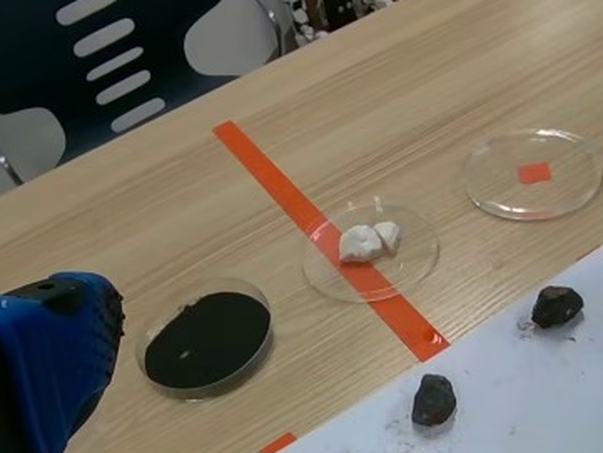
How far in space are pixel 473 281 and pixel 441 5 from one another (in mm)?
378

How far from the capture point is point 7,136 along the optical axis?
1241mm

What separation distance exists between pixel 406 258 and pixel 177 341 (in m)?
0.159

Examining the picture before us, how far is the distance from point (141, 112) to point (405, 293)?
989 millimetres

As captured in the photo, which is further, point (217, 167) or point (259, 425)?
point (217, 167)

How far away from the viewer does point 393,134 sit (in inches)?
21.23

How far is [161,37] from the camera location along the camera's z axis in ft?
4.112

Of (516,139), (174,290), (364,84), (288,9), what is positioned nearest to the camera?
(174,290)

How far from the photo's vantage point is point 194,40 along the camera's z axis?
4.977 ft

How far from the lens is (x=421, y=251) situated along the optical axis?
1.422 ft

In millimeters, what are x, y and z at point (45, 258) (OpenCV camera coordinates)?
(-203, 26, 525)

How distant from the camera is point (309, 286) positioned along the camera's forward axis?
0.433 meters

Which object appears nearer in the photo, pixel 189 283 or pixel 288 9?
pixel 189 283

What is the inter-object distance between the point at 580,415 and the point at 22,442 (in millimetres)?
299

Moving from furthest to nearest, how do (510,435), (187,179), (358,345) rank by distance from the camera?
(187,179) > (358,345) > (510,435)

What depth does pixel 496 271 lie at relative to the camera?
40.6 centimetres

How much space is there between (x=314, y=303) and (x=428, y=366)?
0.090m

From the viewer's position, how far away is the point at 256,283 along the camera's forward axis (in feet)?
1.470

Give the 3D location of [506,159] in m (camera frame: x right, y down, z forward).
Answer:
(0.149, -0.048, 0.483)

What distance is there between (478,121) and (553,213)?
0.400 feet

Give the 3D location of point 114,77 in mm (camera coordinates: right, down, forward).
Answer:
(-340, -268, 1236)

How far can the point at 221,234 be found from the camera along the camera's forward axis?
496 millimetres

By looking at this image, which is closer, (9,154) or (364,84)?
(364,84)
